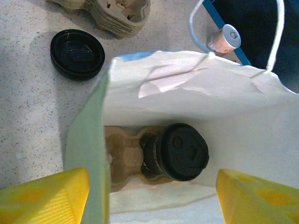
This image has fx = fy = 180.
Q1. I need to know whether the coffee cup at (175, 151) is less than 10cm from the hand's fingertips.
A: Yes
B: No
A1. B: No

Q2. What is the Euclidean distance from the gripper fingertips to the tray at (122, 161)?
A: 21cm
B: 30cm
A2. A: 21cm

